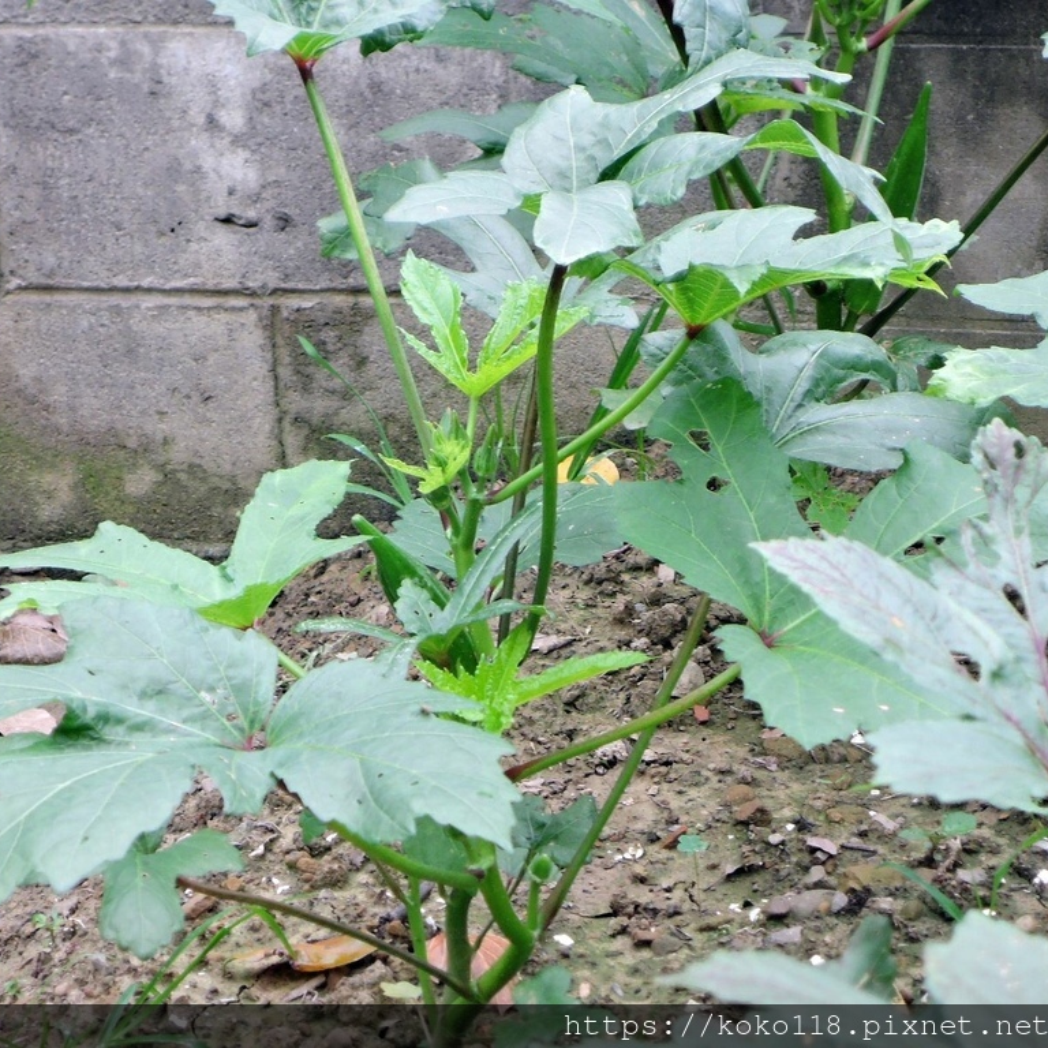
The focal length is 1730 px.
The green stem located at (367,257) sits 0.90 meters from the camera.
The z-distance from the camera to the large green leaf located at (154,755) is 0.74 meters.
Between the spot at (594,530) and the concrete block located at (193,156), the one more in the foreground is the spot at (594,530).
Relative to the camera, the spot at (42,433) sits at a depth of 1.52 meters.
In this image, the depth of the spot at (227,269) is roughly 1.45 meters.
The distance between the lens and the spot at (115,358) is 1.48 meters.
